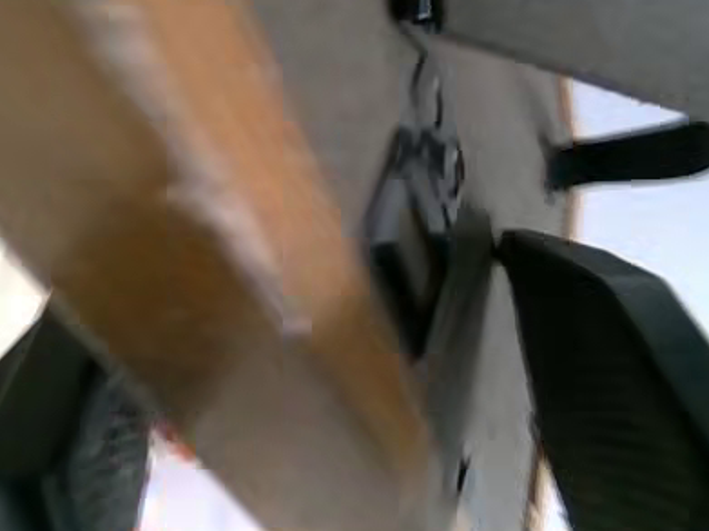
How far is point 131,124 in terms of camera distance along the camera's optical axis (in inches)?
1.96

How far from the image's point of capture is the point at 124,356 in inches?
2.45

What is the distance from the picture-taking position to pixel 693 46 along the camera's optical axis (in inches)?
2.90

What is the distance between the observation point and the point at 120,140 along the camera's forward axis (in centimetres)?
5.1

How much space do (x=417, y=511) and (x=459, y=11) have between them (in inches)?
2.03

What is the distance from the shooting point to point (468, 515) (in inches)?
3.75

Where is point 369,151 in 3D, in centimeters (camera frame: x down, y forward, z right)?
(-1.1, 6.8, 0.1)

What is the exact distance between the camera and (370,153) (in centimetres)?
6.8

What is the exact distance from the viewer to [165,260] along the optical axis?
58mm

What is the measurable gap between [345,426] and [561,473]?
0.031 metres

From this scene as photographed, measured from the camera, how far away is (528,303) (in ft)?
0.314

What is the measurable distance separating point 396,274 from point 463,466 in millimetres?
32

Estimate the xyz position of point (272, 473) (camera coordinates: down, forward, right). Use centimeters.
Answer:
(2.1, 7.2, -0.8)

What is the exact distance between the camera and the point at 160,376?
0.063 m

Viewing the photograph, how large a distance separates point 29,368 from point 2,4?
3.8 cm

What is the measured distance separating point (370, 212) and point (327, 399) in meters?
0.018

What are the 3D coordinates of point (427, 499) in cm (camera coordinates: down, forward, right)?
(2.5, 7.9, 0.7)
